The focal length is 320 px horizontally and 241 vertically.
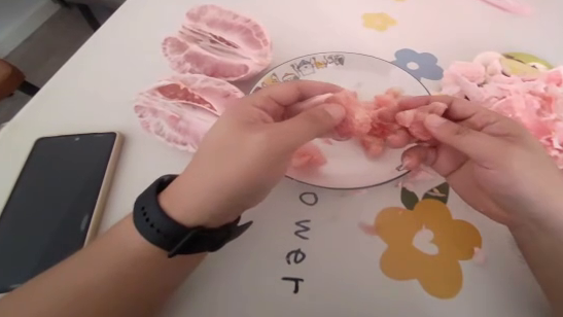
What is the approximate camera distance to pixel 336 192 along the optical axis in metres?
0.334

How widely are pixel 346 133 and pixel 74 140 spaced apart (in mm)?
287

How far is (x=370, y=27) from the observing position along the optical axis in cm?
40.0

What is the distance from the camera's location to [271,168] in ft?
0.686

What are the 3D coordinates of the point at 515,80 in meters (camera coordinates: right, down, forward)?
(0.250, -0.103, 0.293)

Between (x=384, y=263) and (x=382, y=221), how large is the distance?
0.138 feet

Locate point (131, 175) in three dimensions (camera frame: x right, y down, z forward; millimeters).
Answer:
(-141, 15, 363)

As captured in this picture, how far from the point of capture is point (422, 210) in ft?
1.054

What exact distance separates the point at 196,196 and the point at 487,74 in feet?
1.064

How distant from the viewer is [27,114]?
39.9 cm

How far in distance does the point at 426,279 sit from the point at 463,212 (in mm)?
80

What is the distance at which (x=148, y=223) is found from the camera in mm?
231

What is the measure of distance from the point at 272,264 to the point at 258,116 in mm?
182

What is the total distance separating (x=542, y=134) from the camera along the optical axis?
0.267 meters

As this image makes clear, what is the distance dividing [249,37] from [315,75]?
0.096m

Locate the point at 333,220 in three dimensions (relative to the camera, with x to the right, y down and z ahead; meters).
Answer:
(0.051, 0.072, 0.330)

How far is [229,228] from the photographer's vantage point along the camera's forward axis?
0.809ft

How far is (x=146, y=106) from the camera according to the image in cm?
33.6
